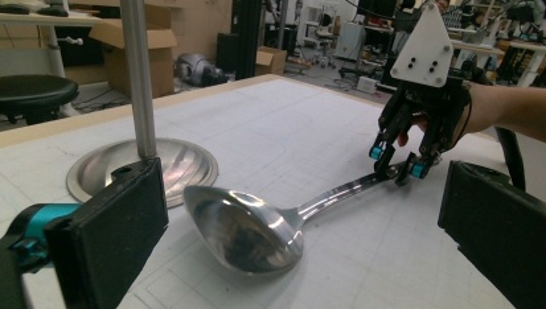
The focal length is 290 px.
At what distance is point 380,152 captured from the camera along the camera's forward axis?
34.0 cm

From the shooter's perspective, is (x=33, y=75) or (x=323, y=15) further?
(x=323, y=15)

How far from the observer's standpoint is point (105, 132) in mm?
372

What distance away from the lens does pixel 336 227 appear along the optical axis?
26.9 centimetres

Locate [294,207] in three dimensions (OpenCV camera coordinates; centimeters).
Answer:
(2.0, 5.0, 27.0)

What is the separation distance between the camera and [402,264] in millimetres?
239

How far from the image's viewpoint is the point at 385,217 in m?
0.293

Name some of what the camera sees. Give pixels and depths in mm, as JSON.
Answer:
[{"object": "bowl", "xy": [247, 227], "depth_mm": 199}]

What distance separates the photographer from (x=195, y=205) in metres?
0.207

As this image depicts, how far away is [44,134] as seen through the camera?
0.349 metres

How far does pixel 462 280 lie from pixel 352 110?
42.0 cm

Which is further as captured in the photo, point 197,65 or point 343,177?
point 197,65

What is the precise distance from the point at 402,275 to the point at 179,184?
0.713ft

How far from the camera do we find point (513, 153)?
415 millimetres

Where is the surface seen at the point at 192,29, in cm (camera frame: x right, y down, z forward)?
(-80.6, -124.7, 285.6)

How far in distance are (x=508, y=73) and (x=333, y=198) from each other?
5.133 m

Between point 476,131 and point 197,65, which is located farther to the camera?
point 197,65

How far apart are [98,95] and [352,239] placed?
7.974ft
